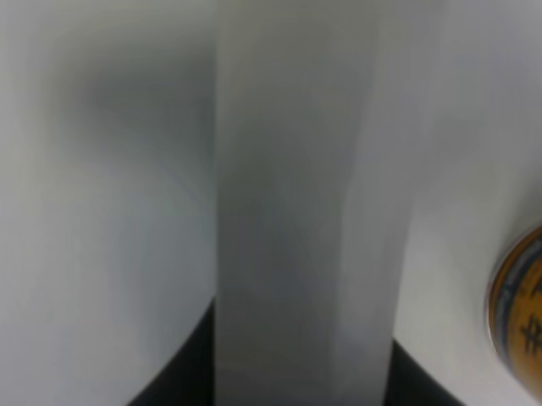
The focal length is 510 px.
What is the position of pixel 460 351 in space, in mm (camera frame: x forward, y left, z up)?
(107, -38, -30)

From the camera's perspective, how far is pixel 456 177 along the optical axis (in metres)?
0.160

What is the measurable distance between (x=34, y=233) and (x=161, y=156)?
45 mm

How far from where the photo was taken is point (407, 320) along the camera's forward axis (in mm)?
165

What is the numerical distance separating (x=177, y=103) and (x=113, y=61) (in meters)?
0.021

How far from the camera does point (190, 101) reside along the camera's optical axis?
0.153 m

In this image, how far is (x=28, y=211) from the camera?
0.508 ft

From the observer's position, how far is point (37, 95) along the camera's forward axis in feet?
0.494

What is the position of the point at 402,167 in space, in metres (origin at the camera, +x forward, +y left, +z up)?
(0.157, -0.039, 0.011)

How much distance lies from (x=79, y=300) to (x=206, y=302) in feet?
0.126

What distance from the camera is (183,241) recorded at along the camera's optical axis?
0.158m

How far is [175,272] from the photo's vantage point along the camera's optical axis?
0.523 ft

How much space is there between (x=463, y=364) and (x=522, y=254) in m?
0.062

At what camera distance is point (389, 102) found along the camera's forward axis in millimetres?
153

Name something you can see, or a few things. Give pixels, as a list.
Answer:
- carton (296, 211)
